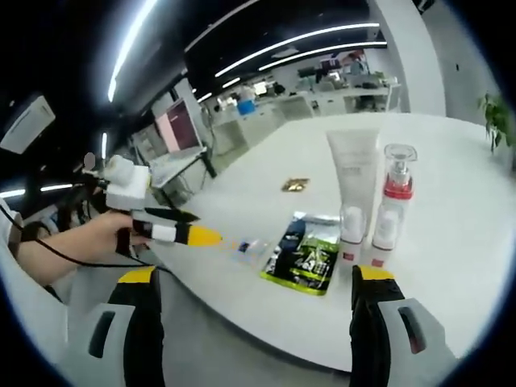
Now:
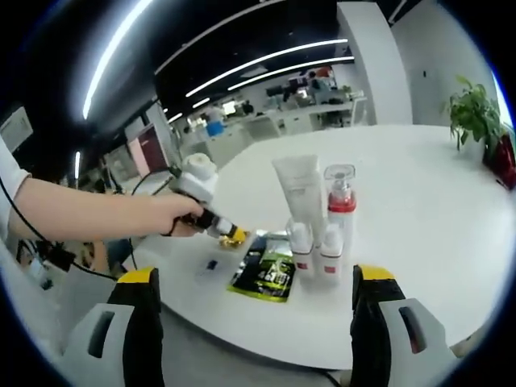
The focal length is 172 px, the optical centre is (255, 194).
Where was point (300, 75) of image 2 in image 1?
[332, 57]
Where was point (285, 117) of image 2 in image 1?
[318, 98]
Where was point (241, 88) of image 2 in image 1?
[272, 68]
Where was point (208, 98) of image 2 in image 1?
[238, 78]
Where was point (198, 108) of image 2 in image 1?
[228, 88]
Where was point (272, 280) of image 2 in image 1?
[310, 270]
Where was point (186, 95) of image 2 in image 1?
[215, 75]
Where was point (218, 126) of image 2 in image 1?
[249, 105]
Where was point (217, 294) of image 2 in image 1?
[248, 281]
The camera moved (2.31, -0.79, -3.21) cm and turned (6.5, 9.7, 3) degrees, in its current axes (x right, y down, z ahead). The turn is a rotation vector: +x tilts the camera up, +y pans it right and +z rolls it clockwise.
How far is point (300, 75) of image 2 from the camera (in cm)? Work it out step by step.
In image 1: (332, 57)
Lens distortion: too large to triangulate
Depth by eye ≈ 353.1 cm
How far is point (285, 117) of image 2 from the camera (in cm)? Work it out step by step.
In image 1: (318, 98)
Lens distortion: too large to triangulate
Depth by eye ≈ 228.8 cm
